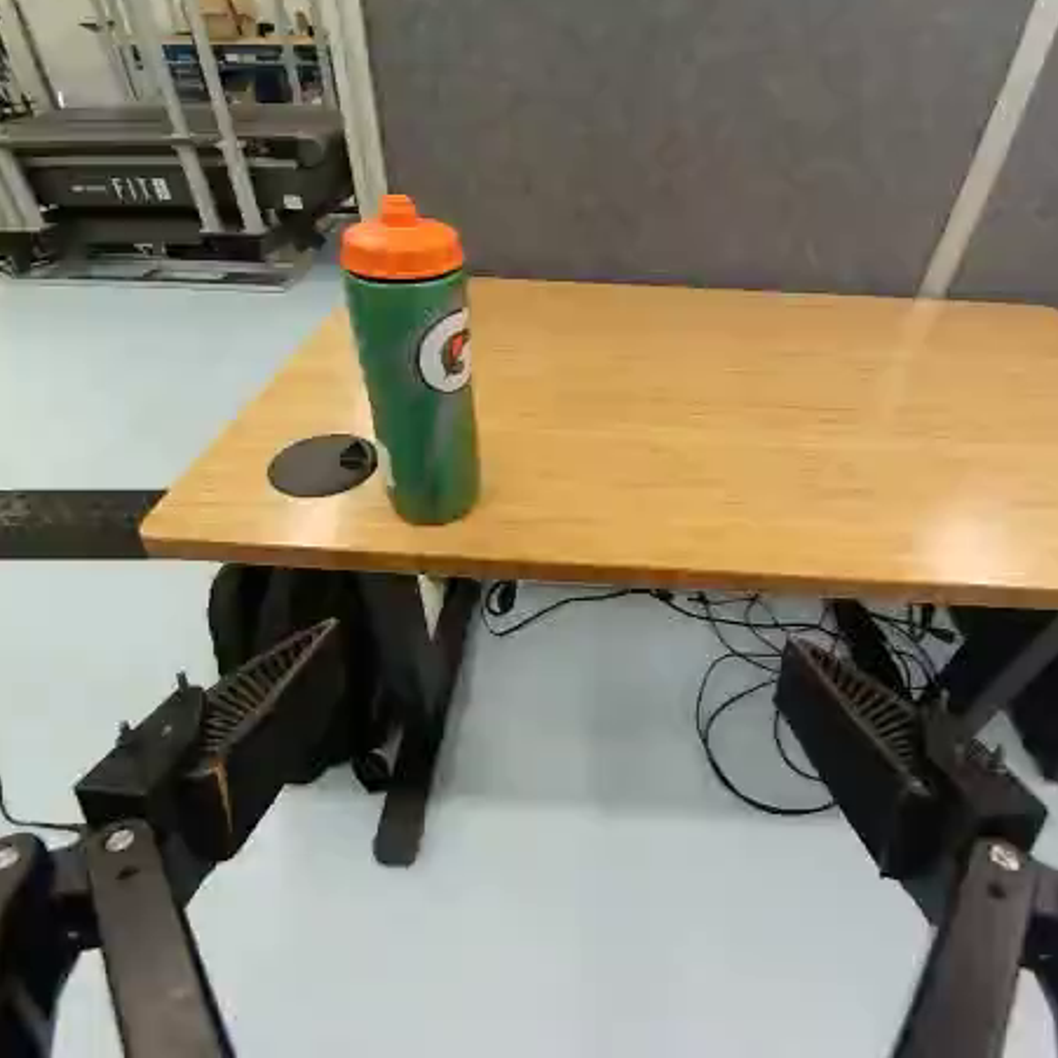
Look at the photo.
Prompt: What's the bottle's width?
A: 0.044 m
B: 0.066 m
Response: B

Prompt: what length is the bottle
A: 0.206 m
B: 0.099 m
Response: A

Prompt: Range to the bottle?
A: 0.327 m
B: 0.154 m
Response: A

